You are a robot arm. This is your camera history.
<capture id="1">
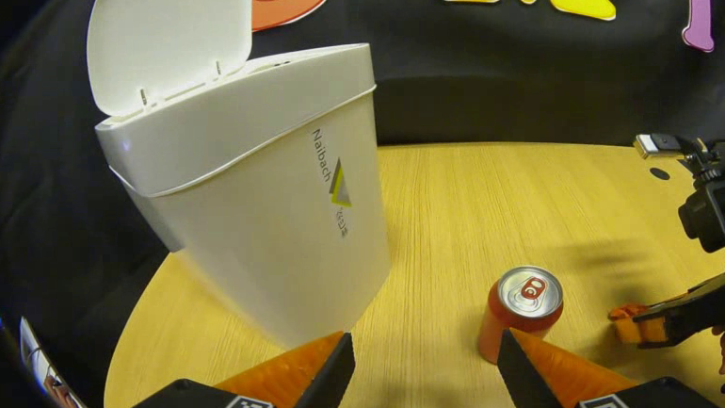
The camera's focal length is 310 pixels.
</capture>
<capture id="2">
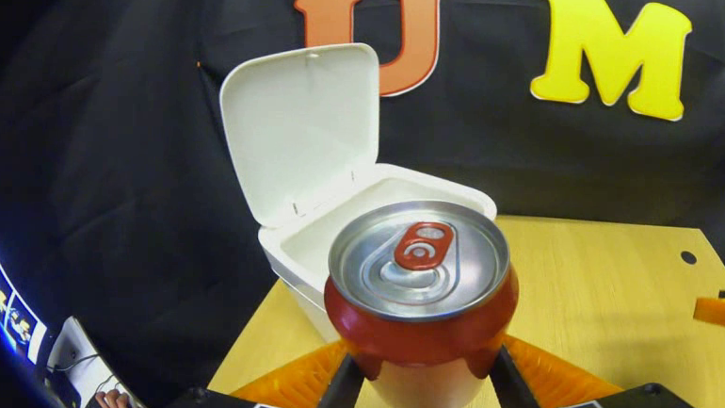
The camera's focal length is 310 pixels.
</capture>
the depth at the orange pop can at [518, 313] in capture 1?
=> 172 mm.
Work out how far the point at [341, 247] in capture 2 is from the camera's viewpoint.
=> About 84 mm from the camera.
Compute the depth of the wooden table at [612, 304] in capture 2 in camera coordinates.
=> Estimated at 378 mm.
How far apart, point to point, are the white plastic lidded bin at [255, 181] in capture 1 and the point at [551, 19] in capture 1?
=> 524 mm or so.
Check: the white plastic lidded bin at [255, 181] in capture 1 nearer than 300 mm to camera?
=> Yes.
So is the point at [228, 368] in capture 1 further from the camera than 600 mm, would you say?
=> No.
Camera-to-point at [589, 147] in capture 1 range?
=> The depth is 520 mm.
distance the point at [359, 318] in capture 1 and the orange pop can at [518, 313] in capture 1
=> roughly 183 mm
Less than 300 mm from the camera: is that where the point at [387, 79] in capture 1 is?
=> No.
